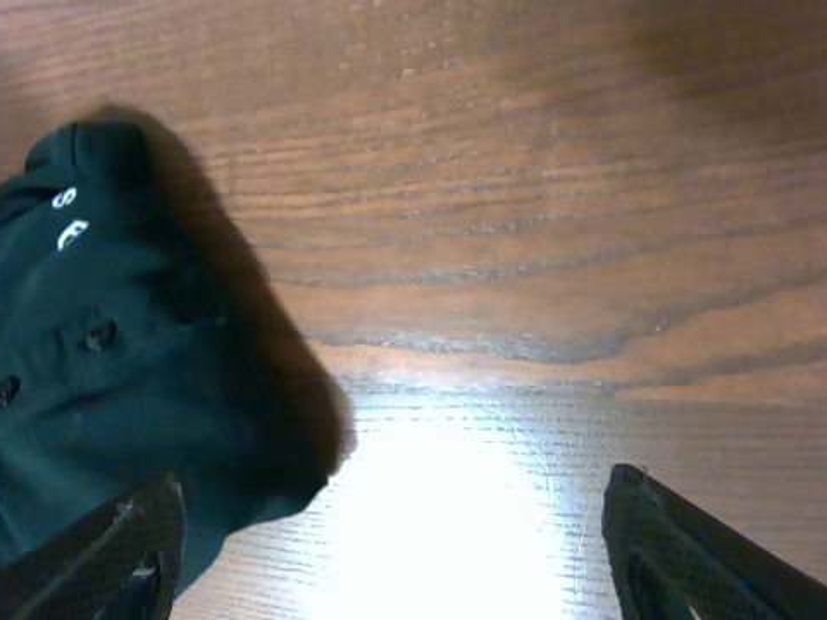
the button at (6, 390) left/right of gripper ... left
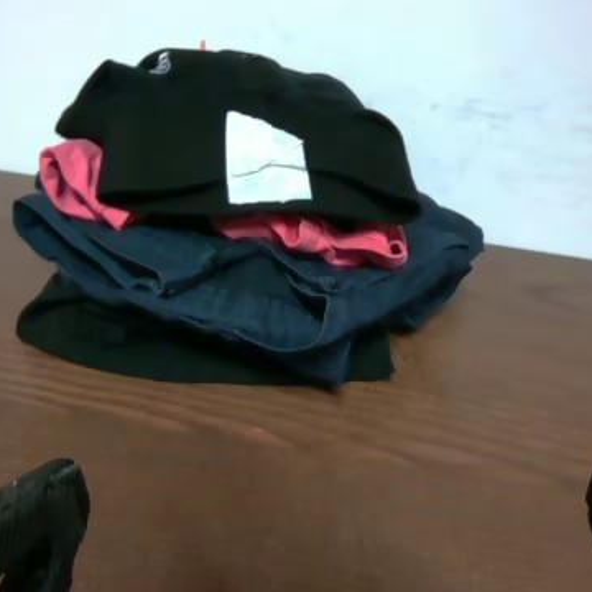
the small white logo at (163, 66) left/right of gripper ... left
